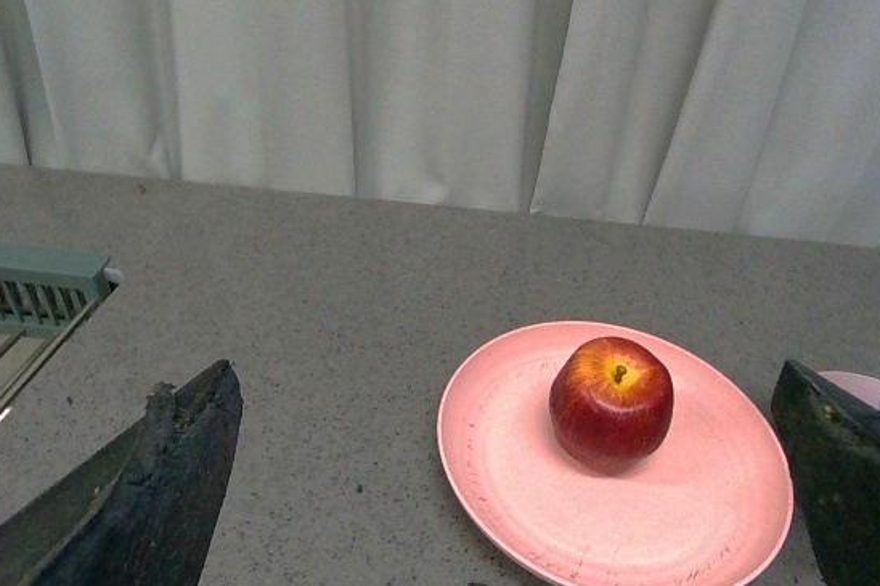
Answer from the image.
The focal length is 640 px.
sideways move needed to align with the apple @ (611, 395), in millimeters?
94 mm to the right.
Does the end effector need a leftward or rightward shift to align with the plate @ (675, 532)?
Right.
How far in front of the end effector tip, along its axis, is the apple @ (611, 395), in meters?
Around 0.220 m.
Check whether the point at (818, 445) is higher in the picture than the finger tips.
No.
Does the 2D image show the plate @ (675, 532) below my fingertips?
Yes.
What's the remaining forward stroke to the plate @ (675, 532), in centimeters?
Around 17.9 cm.
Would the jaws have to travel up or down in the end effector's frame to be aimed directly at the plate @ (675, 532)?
Down.
